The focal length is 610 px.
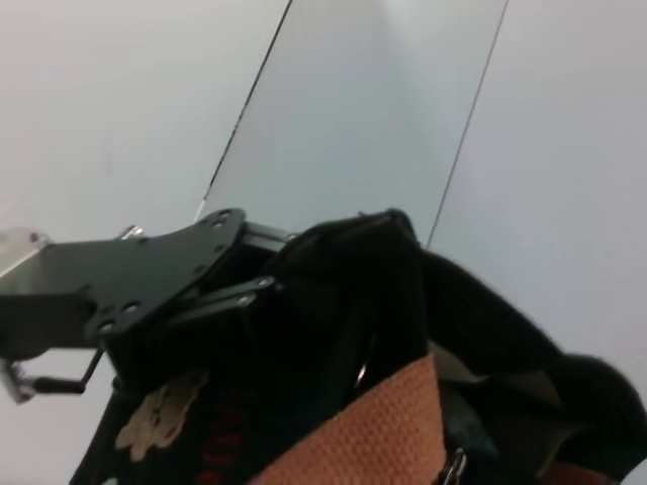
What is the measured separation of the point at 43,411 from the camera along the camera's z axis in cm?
79.6

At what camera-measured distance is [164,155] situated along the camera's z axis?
874mm

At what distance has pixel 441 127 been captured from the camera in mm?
762

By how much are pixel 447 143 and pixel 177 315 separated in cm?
63.0

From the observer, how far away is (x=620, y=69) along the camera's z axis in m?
0.691

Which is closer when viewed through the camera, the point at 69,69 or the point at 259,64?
the point at 69,69

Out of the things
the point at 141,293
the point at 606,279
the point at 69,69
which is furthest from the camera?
the point at 69,69

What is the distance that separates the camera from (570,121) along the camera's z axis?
0.691 meters

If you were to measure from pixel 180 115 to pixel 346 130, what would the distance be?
242 mm

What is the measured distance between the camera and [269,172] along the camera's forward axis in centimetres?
88.9

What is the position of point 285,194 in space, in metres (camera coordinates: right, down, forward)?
(-0.063, -0.070, 0.858)

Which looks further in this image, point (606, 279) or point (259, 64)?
point (259, 64)

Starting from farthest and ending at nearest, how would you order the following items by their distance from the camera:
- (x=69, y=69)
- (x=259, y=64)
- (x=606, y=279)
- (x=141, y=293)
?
1. (x=259, y=64)
2. (x=69, y=69)
3. (x=606, y=279)
4. (x=141, y=293)

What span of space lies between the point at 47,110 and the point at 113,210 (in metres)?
0.151

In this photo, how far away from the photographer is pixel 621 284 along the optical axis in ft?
1.978

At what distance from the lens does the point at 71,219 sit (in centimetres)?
79.1

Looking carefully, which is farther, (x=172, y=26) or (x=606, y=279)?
(x=172, y=26)

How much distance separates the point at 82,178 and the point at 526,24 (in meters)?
0.593

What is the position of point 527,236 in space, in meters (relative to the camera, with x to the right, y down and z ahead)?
(0.212, -0.008, 0.662)

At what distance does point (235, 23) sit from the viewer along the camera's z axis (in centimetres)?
93.3

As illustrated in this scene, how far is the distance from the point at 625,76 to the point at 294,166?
16.77 inches

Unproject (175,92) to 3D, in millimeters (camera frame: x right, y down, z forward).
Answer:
(-220, -215, 874)

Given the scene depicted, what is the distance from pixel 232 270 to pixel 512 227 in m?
0.538
